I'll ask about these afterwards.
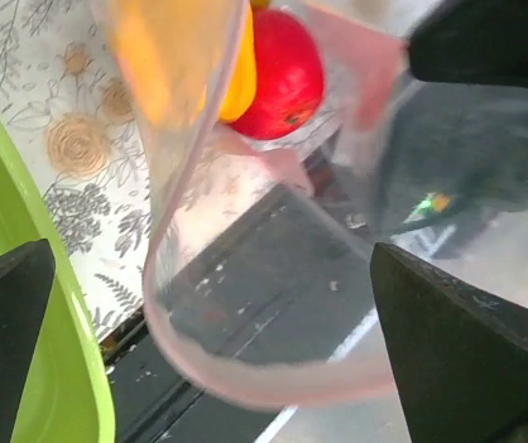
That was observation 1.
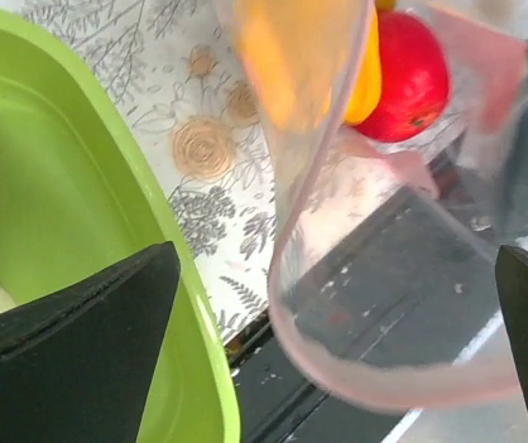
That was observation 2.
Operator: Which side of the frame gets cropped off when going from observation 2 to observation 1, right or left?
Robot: left
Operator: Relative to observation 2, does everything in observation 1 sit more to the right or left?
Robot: left
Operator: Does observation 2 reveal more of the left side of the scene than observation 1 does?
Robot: yes
